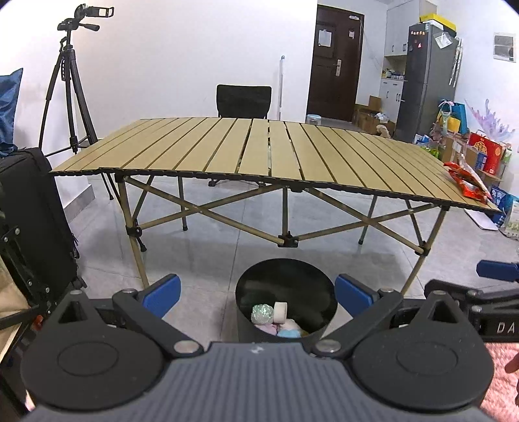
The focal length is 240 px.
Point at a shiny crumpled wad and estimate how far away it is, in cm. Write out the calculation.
Pixel: (262, 313)
Edge pixels: (250, 314), (273, 314)
Size in pixels = 273 - 250 = 23 px
True size ≈ 5.8 cm
Distance from the camera = focal length × true size / size in pixels = 240 × 5.8 / 23 = 60.5 cm
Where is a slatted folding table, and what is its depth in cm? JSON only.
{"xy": [227, 146], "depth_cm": 54.4}
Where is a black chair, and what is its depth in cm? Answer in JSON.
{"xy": [243, 101], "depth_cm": 143.6}
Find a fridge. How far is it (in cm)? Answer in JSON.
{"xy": [425, 81], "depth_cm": 196.7}
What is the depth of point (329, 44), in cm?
324.2
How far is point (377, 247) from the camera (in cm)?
104.1
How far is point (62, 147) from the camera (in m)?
0.857
